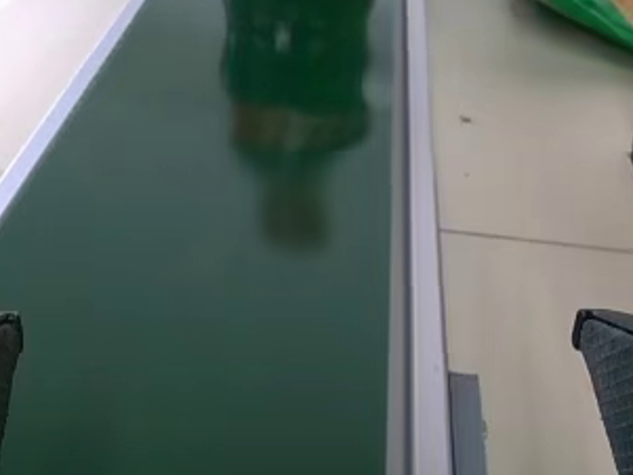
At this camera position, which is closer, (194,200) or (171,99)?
(194,200)

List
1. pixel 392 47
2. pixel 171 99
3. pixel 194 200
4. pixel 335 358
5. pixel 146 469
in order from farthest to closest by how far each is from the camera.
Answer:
pixel 392 47 → pixel 171 99 → pixel 194 200 → pixel 335 358 → pixel 146 469

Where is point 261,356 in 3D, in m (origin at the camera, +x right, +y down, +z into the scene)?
(-0.009, 0.020, 0.138)

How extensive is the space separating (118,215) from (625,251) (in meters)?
0.20

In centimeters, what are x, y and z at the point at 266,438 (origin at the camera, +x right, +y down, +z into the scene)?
(-0.8, 3.0, 12.5)

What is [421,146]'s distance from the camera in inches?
7.87

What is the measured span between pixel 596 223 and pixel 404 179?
0.14m

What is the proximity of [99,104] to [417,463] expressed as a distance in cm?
12.4

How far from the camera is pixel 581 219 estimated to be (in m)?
0.31

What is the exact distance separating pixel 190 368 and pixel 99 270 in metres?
0.03

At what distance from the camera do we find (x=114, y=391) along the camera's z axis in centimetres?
12.8

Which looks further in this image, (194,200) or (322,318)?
(194,200)

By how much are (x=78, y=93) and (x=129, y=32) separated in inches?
1.63

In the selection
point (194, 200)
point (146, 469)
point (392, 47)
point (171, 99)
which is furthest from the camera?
point (392, 47)

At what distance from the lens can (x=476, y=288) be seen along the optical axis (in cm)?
27.4

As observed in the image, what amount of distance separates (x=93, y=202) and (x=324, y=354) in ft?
0.20

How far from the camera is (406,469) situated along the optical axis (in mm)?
122

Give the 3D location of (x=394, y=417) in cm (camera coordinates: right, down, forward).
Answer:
(1.2, 2.8, 13.1)

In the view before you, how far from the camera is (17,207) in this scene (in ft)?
0.54

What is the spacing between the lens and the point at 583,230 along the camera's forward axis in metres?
0.30

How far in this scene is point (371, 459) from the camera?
0.406 ft

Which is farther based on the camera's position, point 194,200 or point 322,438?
point 194,200

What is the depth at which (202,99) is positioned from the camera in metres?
0.21
